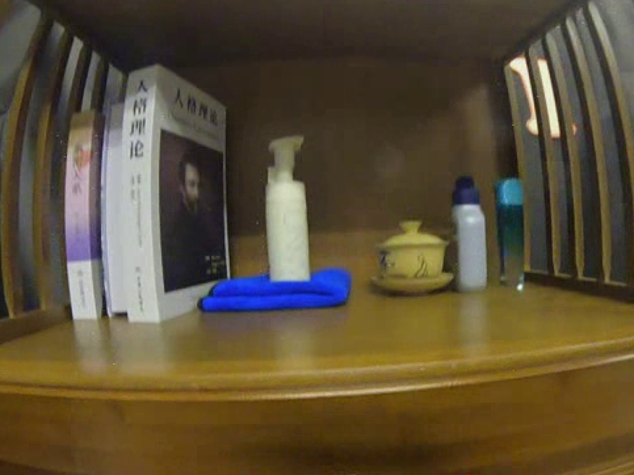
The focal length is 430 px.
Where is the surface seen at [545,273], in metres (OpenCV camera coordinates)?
(0.267, 0.041, 0.454)

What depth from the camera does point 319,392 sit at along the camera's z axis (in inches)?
7.04

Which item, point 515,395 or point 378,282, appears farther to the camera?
point 378,282

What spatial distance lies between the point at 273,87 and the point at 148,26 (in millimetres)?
202

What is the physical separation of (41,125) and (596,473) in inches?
21.26

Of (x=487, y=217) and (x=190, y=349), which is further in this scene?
(x=487, y=217)

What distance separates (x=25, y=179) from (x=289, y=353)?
0.308 meters

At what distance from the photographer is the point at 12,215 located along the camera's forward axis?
0.973 feet

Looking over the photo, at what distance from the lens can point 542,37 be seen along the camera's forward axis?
16.46 inches

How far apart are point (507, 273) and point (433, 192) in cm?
16.3

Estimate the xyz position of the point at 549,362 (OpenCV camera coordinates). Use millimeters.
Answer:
(118, 69, 186)

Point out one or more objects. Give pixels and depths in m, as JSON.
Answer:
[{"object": "white pump bottle", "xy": [289, 213], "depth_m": 0.441}, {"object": "lidded yellow cup", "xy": [411, 257], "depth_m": 0.414}, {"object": "folded blue cloth", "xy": [276, 290], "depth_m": 0.383}, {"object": "countertop stand books", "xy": [159, 197], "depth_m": 0.363}]

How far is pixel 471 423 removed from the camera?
175 millimetres

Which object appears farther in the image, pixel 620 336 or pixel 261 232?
pixel 261 232

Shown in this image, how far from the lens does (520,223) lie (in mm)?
458

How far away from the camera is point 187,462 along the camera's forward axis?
17.4 cm

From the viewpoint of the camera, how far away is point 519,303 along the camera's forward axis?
1.083ft

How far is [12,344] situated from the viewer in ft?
0.852
